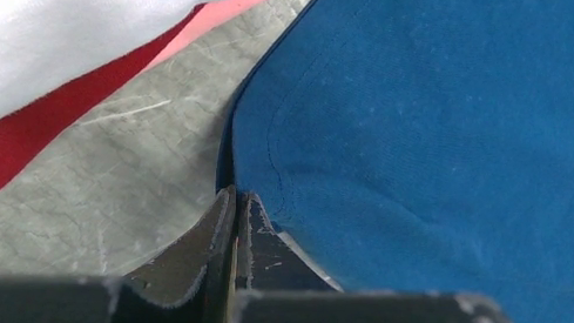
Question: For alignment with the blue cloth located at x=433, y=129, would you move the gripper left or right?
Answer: Right.

